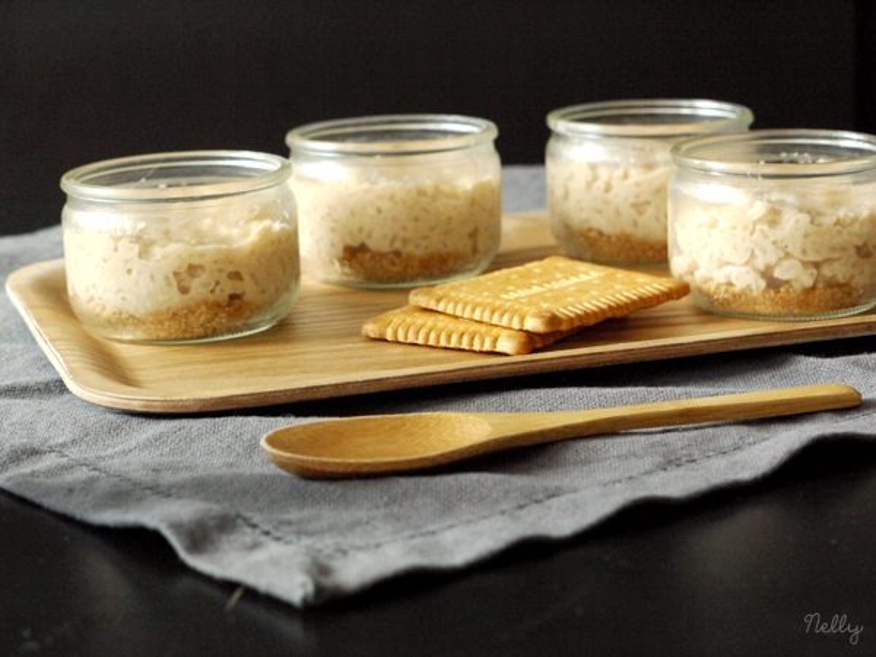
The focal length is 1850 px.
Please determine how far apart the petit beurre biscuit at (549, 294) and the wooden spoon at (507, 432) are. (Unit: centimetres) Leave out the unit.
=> 10.5
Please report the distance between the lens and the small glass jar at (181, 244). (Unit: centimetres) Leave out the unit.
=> 57.6
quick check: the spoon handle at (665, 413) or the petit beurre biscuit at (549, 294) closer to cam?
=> spoon handle
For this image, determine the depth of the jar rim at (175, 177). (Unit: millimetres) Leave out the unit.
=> 639
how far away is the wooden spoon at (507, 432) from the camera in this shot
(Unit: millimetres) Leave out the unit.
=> 487
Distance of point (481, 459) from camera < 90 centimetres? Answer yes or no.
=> Yes.
